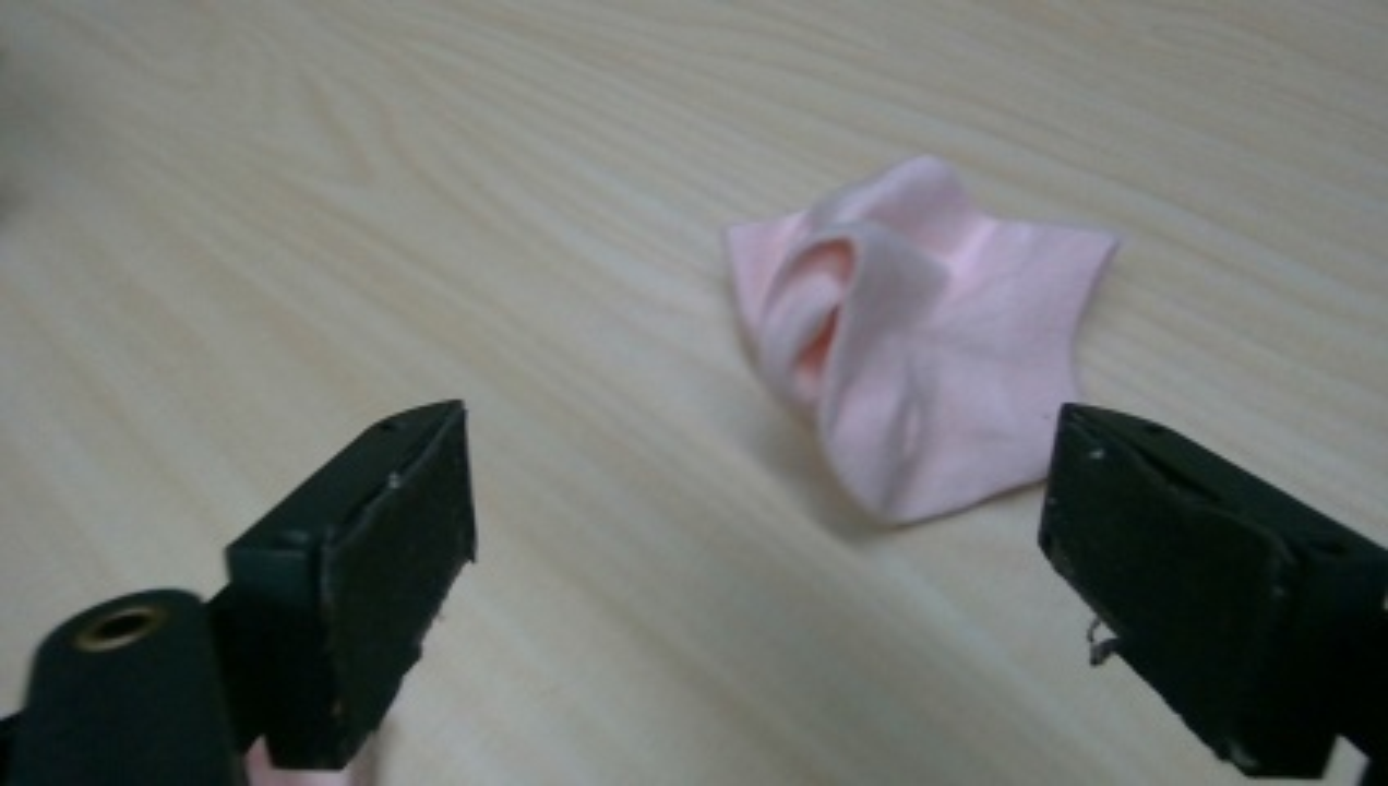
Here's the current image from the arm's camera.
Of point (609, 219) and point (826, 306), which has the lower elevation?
point (609, 219)
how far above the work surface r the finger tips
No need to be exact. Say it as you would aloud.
seven centimetres
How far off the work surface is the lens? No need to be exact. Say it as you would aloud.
eighteen centimetres
